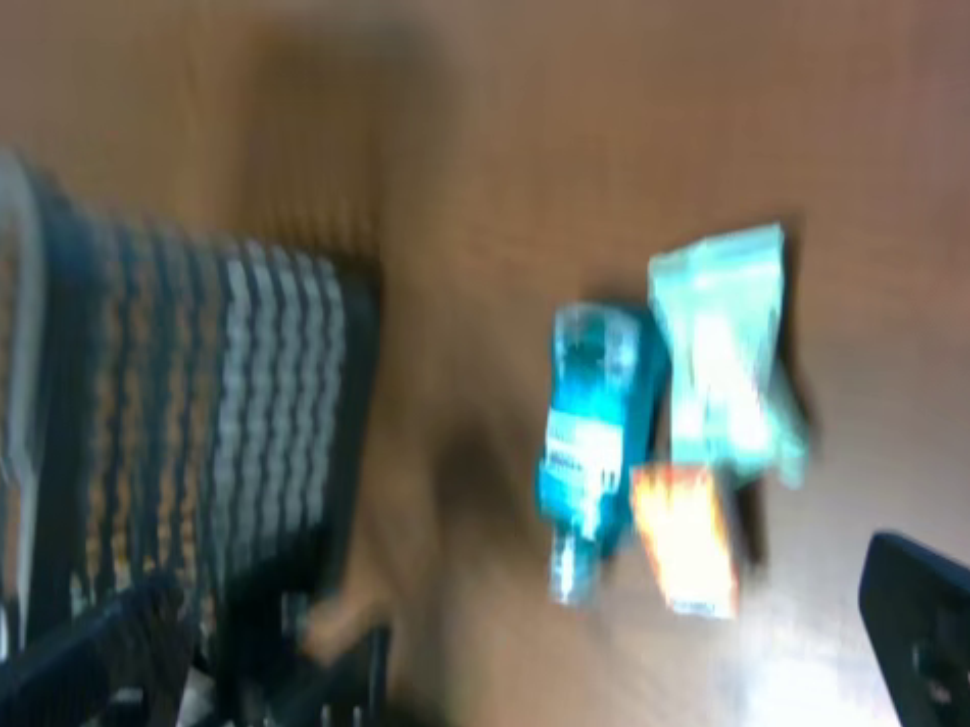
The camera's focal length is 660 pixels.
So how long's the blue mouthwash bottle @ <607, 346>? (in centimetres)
18.8
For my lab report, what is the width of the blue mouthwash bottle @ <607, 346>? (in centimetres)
6.6
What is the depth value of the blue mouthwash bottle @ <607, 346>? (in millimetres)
402
